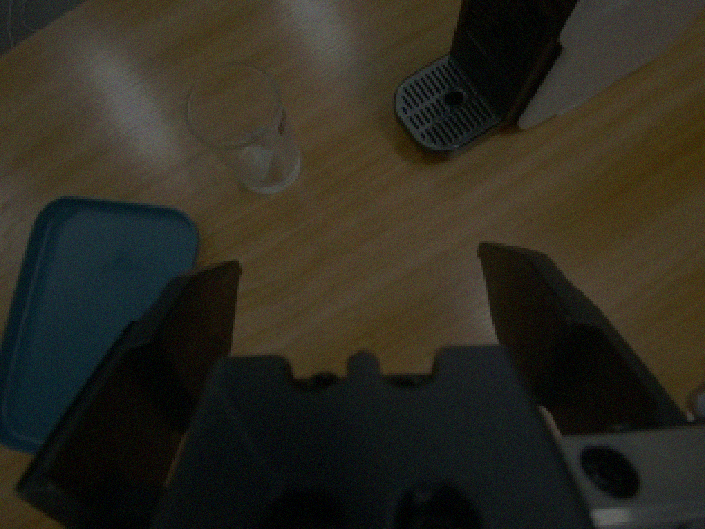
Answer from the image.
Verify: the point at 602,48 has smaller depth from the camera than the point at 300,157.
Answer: yes
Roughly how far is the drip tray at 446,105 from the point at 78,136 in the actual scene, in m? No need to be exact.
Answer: 0.37 m
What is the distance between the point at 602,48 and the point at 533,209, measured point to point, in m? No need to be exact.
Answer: 0.12 m
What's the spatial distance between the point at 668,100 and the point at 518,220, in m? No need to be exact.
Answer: 0.20 m
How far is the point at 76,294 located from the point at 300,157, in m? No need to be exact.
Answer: 0.25 m
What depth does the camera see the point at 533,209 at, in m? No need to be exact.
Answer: 0.30 m
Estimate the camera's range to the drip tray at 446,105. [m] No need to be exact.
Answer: 0.29 m
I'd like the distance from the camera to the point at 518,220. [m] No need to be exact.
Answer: 0.30 m
